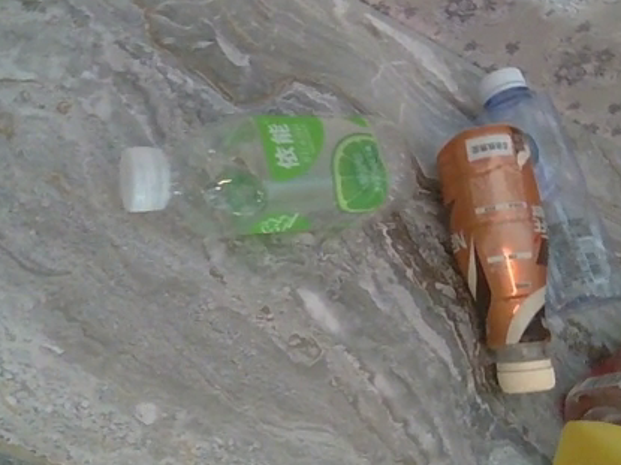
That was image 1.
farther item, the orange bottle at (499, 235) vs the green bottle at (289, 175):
the orange bottle
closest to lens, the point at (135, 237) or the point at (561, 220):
the point at (135, 237)
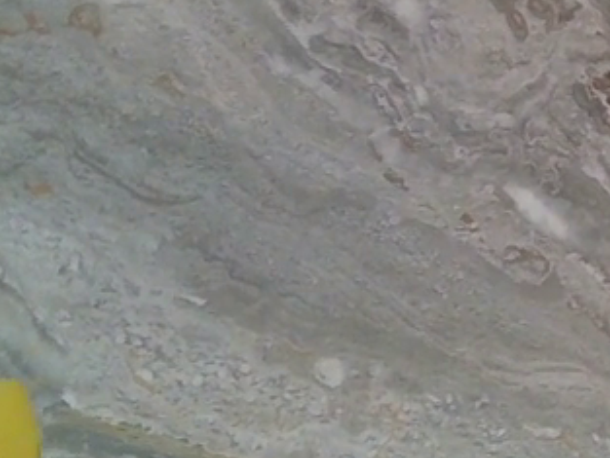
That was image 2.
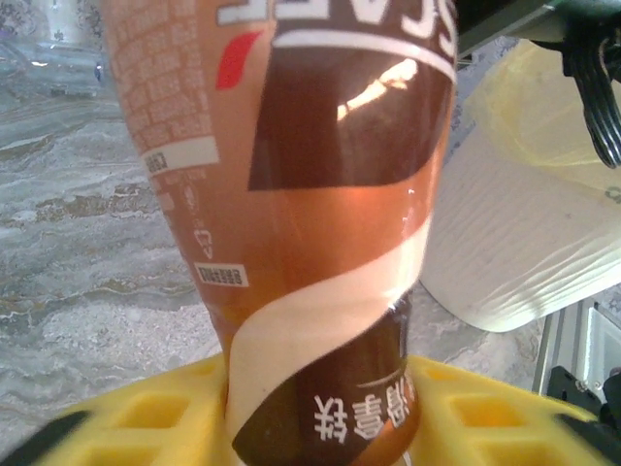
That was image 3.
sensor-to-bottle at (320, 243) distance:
0.055 metres
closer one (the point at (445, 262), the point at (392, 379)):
the point at (392, 379)
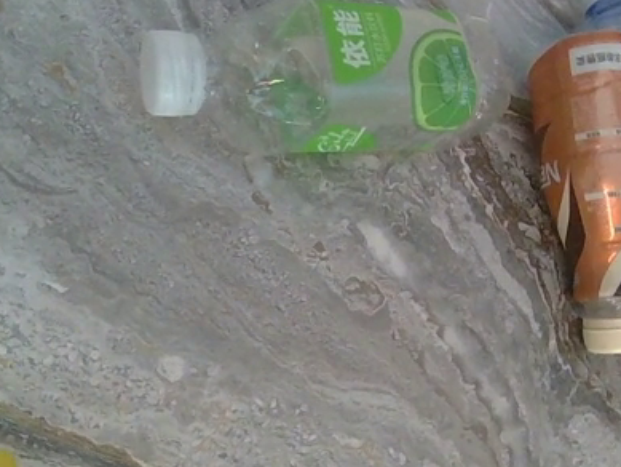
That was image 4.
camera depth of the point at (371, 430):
0.272 metres
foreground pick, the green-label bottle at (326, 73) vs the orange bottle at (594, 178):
the green-label bottle
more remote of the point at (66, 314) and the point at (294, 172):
the point at (294, 172)
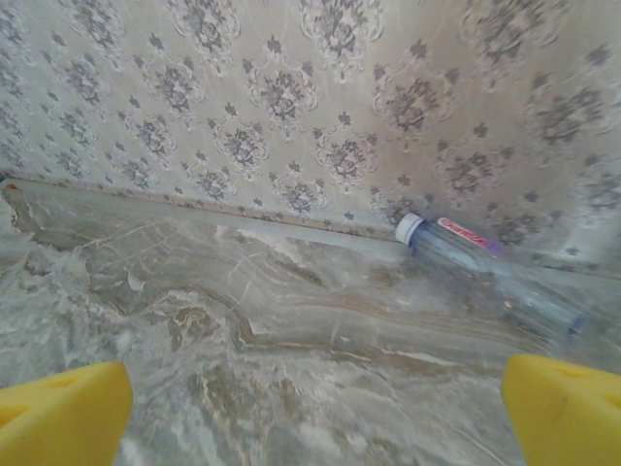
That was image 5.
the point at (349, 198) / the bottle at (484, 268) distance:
0.157 metres
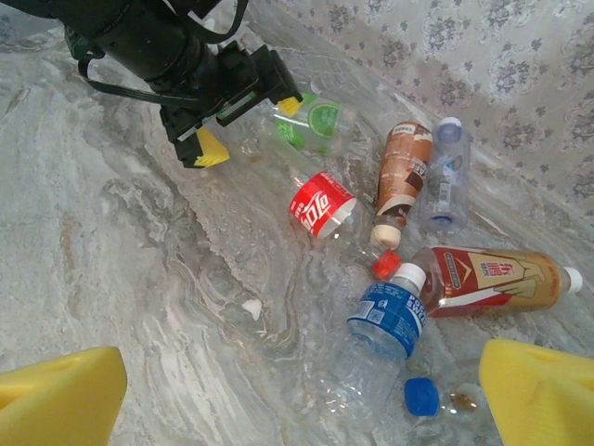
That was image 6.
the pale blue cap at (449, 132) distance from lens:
0.487 metres
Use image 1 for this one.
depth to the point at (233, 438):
0.291 metres
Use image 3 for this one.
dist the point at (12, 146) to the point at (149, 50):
0.428 metres
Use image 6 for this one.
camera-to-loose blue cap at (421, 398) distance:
0.309 metres
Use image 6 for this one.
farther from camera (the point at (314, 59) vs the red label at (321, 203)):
the point at (314, 59)
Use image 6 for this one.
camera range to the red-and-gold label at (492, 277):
0.353 metres
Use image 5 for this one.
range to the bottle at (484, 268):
0.382 metres
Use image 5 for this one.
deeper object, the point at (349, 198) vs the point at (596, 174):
the point at (349, 198)
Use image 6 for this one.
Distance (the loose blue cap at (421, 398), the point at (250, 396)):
0.150 metres
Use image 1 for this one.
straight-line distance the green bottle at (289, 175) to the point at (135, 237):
0.089 metres
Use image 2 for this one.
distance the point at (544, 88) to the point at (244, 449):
0.207 metres
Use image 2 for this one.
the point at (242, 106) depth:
0.308 metres
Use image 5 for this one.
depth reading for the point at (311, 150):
0.382 metres
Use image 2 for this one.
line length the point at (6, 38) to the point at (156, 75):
0.057 metres
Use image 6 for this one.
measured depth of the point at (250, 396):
0.325 metres
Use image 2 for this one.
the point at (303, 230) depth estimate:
0.293 metres
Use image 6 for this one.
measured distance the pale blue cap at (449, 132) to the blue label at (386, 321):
0.300 metres
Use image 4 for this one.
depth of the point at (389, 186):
0.312 metres
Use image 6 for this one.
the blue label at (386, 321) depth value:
0.314 metres
